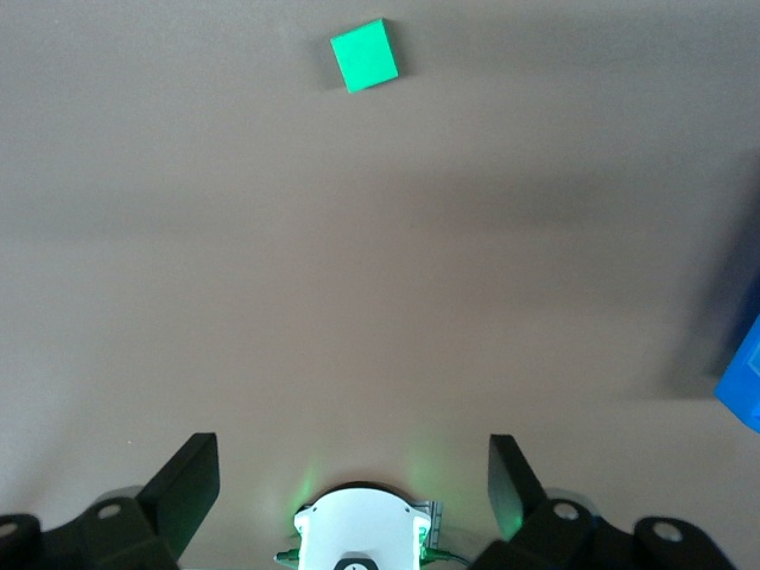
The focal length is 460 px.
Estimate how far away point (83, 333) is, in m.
0.47
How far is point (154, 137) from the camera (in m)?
0.36
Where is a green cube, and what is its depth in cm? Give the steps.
Pixel: (365, 56)
Edges: (337, 65), (393, 47)
Apparent size = sqrt((393 - 337)^2 + (65 - 47)^2) = 59 px
Actual size: about 3.8 cm
Distance = focal length * actual size / apparent size = 460 * 3.8 / 59 = 29.6 cm
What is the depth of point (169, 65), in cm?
33.2
